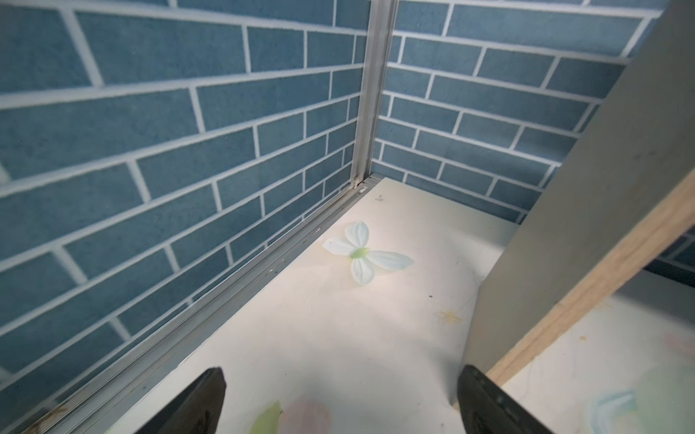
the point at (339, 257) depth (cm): 31.3
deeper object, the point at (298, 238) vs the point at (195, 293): point at (298, 238)
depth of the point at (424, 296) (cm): 27.6
